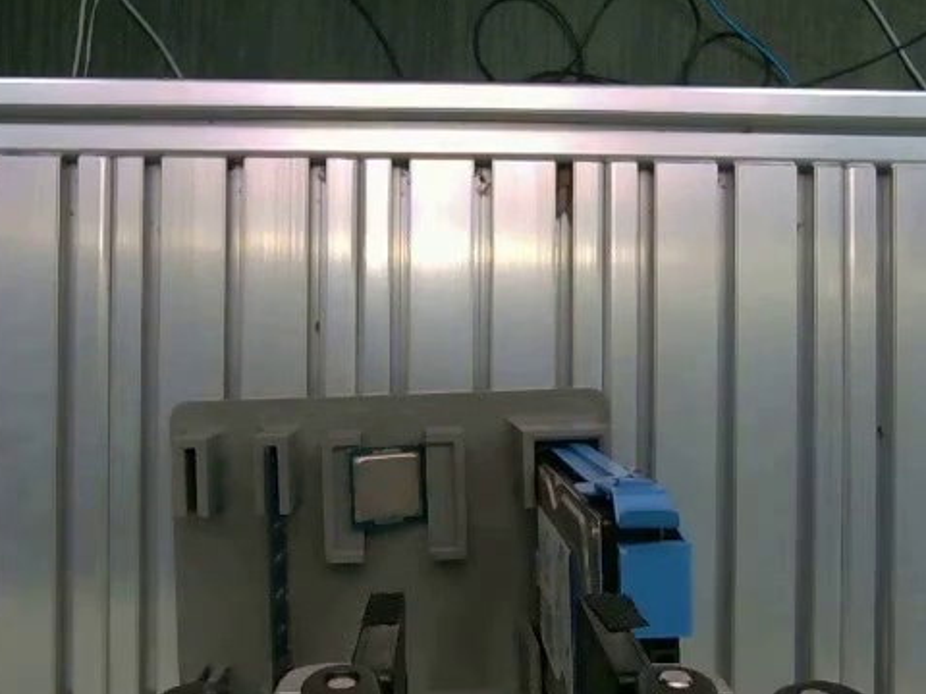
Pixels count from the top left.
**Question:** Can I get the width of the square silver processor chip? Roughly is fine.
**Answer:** 3 centimetres

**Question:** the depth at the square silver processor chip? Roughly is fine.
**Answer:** 35 centimetres

